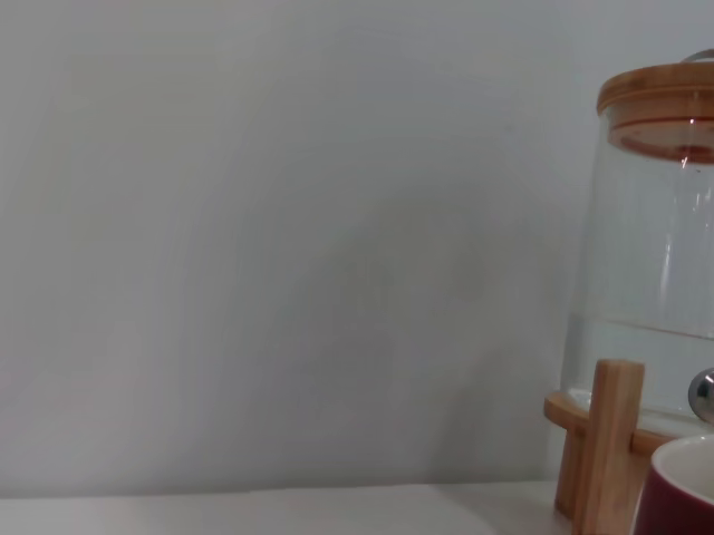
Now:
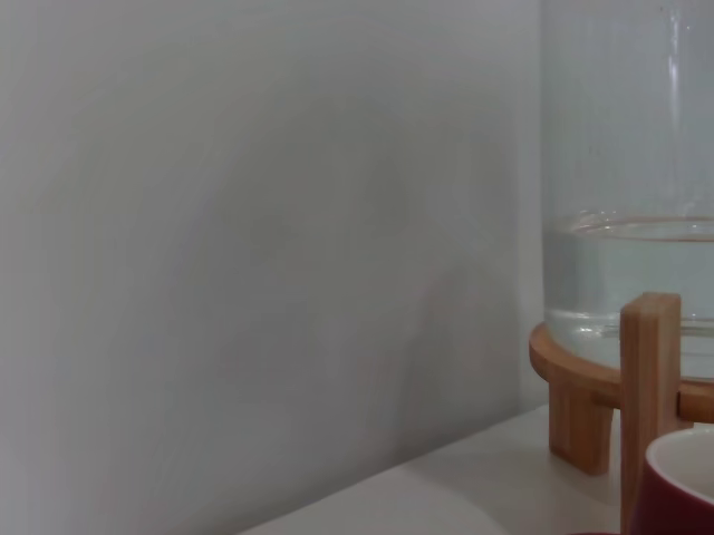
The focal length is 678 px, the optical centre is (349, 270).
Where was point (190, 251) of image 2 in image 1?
[317, 278]
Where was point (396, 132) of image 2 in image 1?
[480, 232]
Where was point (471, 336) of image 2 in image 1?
[509, 403]
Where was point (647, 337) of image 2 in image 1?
[610, 382]
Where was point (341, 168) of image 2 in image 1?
[434, 248]
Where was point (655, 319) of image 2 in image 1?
[617, 371]
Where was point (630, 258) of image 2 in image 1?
[619, 338]
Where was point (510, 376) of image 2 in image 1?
[537, 448]
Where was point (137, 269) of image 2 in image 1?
[281, 281]
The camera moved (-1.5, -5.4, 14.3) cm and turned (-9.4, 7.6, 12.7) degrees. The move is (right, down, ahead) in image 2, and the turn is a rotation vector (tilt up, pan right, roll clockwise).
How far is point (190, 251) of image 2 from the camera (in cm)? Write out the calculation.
In image 1: (317, 278)
Lens distortion: small
Corrected for the turn = (317, 278) rotated by (9.4, -7.6, -12.7) degrees = (216, 183)
Parallax in y = 183 - 251 = -68 px
Pixels from centre = 183 - 270 = -87 px
Depth = (focal length * move down - pixels from centre * move ahead) / parallax = (678 * (-5.4) - (-87) * 14.3) / (-68) = (-3661.2 - (-1244.1)) / (-68) = -2417.1 / (-68) = 35.5 cm
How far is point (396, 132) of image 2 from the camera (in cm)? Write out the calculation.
In image 1: (480, 232)
Lens distortion: small
Corrected for the turn = (480, 232) rotated by (9.4, -7.6, -12.7) degrees = (367, 102)
Parallax in y = 102 - 132 = -30 px
Pixels from centre = 102 - 270 = -168 px
Depth = (focal length * move down - pixels from centre * move ahead) / parallax = (678 * (-5.4) - (-168) * 14.3) / (-30) = (-3661.2 - (-2402.4)) / (-30) = -1258.8 / (-30) = 42.0 cm
